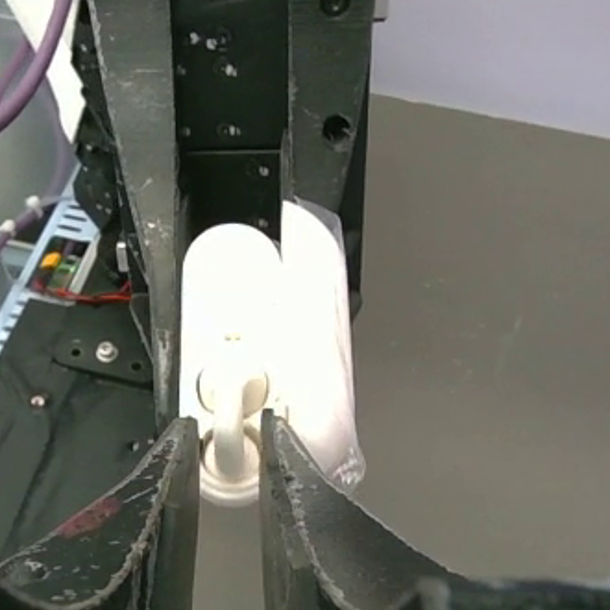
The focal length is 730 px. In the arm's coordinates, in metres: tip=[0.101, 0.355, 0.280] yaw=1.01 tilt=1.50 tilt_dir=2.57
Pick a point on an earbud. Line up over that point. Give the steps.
Earbud: at (233, 400)
Where the gripper would land: (229, 445)
Error right in the picture: about 0.001 m
Error up in the picture: about 0.009 m
Picture right, in the arm's axes = (cos(yaw), sin(yaw)) = (cos(1.01), sin(1.01)) = (0.532, 0.847)
Picture up, in the arm's axes = (-sin(yaw), cos(yaw)) = (-0.847, 0.532)
Move = error right * picture right + error up * picture up = 0.001 * (0.532, 0.847) + 0.009 * (-0.847, 0.532) = (-0.007, 0.006) m
Target = tip + move = (0.101, 0.355) + (-0.007, 0.006) = (0.094, 0.361) m
Length of the move = sqrt((-0.007)^2 + 0.006^2) = 0.009 m
Lined up before the move (within 0.02 m)? 0.009 < 0.02, so yes
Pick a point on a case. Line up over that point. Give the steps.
Case: at (254, 291)
Where the gripper would land: (229, 445)
Error right in the picture: about 0.005 m
Error up in the picture: about 0.037 m
Picture right, in the arm's axes = (cos(yaw), sin(yaw)) = (cos(1.01), sin(1.01)) = (0.532, 0.847)
Picture up, in the arm's axes = (-sin(yaw), cos(yaw)) = (-0.847, 0.532)
Move = error right * picture right + error up * picture up = 0.005 * (0.532, 0.847) + 0.037 * (-0.847, 0.532) = (-0.029, 0.024) m
Target = tip + move = (0.101, 0.355) + (-0.029, 0.024) = (0.072, 0.379) m
Length of the move = sqrt((-0.029)^2 + 0.024^2) = 0.038 m
Lined up before the move (within 0.02 m)? 0.038 >= 0.02, so no
